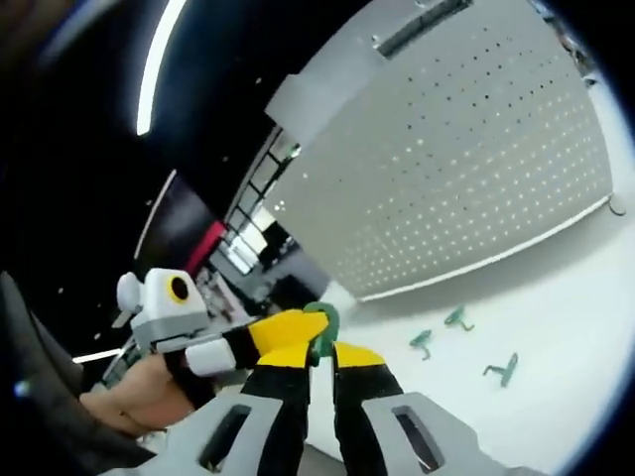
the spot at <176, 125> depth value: 160.8 centimeters
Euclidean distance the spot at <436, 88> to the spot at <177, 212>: 86.9 centimeters
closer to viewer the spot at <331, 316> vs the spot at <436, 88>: The spot at <331, 316>
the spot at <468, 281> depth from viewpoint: 31.8 centimeters
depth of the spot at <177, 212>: 67.6 centimeters
